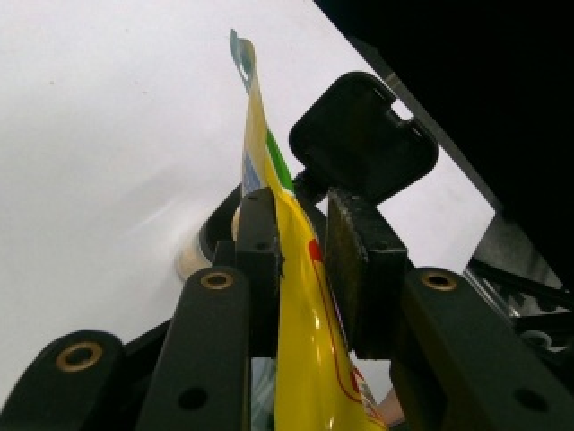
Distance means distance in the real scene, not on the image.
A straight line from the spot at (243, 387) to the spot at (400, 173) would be 7.7 inches long.
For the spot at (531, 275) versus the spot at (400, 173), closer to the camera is the spot at (400, 173).
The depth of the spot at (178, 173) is 12.2 inches.
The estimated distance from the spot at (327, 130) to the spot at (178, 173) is 5.3 inches.
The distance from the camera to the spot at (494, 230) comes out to 59.1 inches.
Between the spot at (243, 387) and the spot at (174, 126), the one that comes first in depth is the spot at (243, 387).
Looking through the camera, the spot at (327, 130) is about 9.3 inches away.
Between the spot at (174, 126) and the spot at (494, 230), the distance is 57.9 inches.
